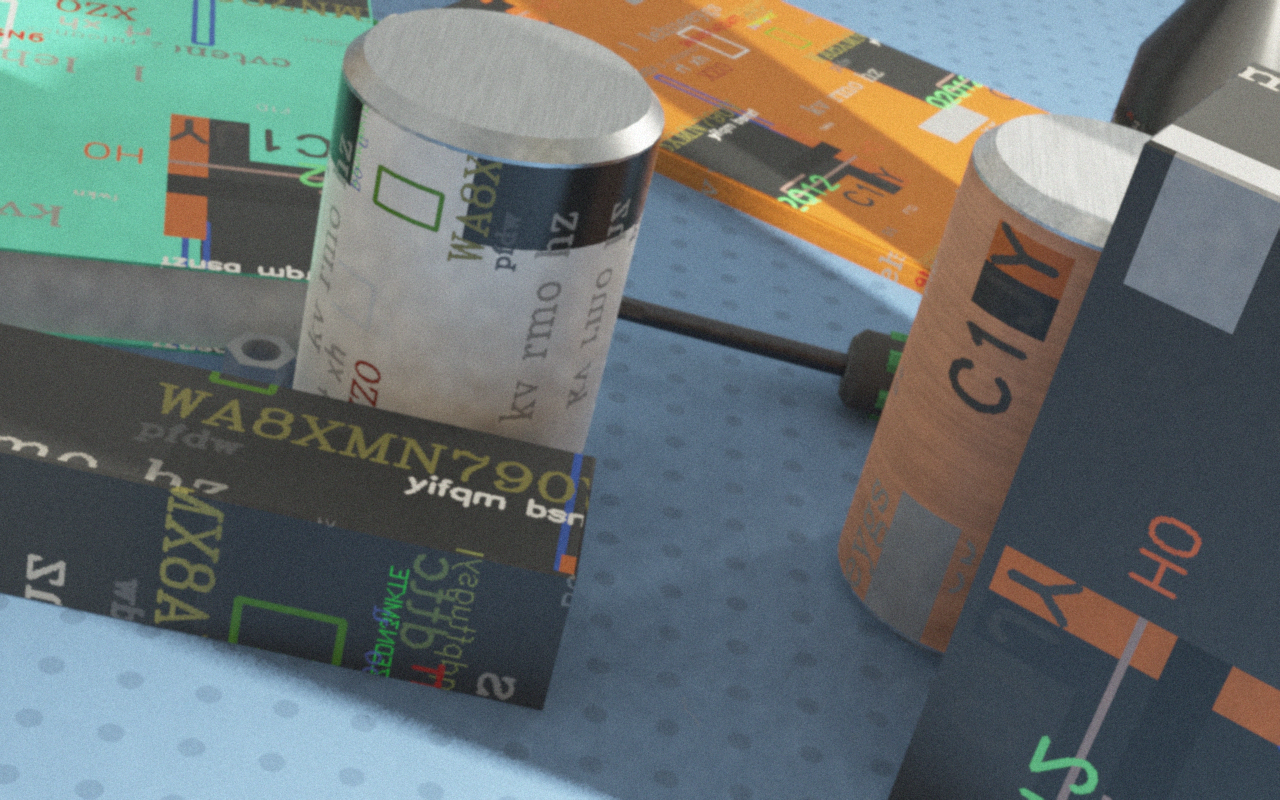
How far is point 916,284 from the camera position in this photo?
0.648 metres

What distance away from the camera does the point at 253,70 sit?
2.028 feet

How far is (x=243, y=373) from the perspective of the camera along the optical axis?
0.515m

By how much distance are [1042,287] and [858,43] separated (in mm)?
385

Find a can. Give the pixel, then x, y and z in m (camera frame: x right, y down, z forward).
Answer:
[477,223], at (-0.035, -0.038, 0.432)

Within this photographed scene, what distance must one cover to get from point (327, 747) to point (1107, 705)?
15.9 centimetres

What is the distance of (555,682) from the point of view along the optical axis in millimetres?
450

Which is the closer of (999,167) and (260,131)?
(999,167)

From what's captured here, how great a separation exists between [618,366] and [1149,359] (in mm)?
228

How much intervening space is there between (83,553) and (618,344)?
197 mm

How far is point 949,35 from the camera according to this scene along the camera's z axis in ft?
2.811

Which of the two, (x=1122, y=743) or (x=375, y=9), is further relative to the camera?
(x=375, y=9)

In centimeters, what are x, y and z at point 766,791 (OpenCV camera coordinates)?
(2.7, 8.5, 43.5)

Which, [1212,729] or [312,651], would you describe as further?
[312,651]

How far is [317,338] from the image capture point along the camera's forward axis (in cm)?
46.9

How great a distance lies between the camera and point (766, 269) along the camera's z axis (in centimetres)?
63.9

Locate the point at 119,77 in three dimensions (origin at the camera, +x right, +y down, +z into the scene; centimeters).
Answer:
(-15.5, -9.6, 59.4)

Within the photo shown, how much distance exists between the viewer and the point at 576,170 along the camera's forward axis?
1.410ft
